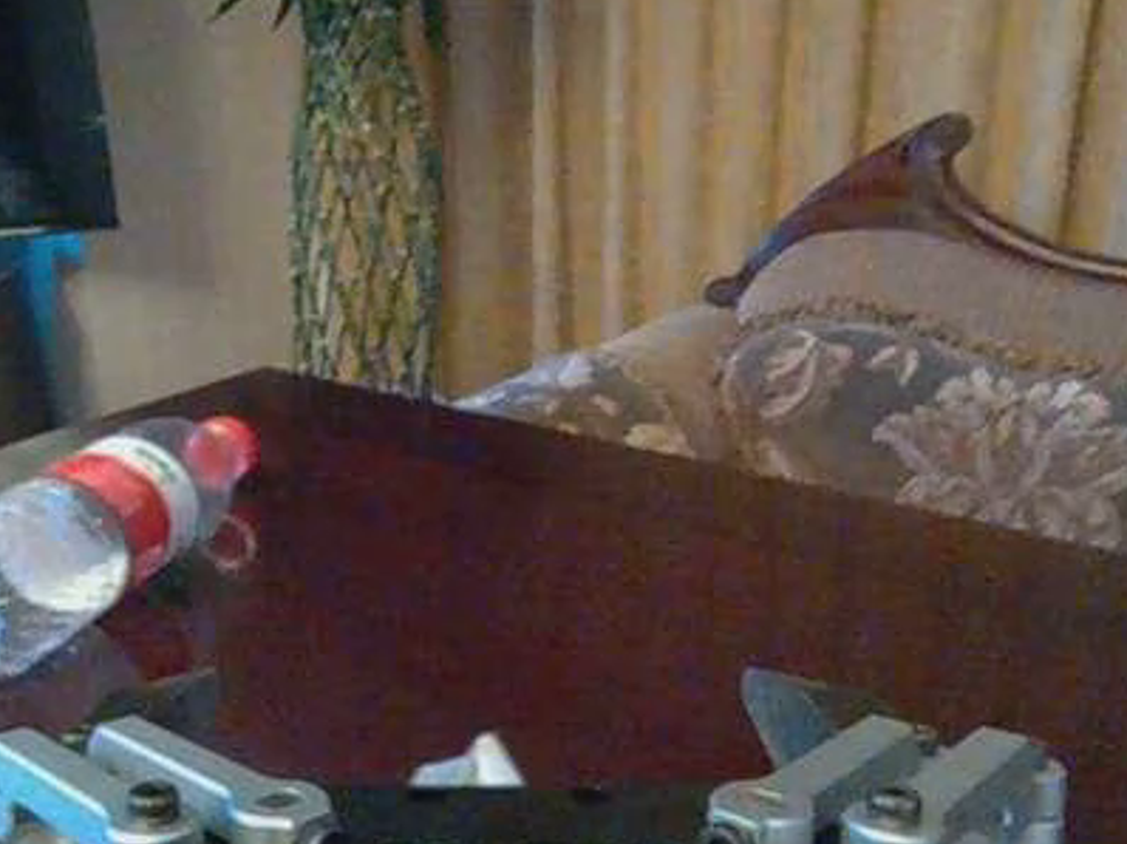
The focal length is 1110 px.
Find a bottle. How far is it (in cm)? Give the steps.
Position in the image: (18, 570)
Edges: (48, 472), (116, 603)
Size in pixels = sqrt((116 - 48)^2 + (603 - 472)^2) = 148 px
Actual size: about 5.6 cm
Depth = focal length * actual size / size in pixels = 1110 * 5.6 / 148 = 42.0 cm
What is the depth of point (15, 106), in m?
2.23
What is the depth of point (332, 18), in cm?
198.9
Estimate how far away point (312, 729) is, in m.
0.38
